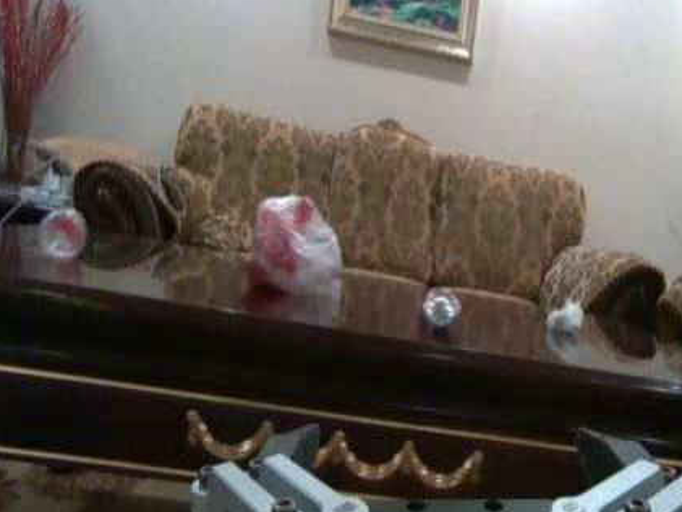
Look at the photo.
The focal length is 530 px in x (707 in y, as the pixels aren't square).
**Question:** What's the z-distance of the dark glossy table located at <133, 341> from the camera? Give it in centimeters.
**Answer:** 83.1 cm

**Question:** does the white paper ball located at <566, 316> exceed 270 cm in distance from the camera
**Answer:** no

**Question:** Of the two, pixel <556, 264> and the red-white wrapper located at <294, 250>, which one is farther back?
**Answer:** pixel <556, 264>

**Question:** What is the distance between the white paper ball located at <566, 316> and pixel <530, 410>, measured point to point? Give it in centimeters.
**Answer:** 33.5 cm

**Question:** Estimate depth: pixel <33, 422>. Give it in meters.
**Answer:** 0.865 m

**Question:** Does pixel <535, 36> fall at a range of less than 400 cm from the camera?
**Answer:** yes

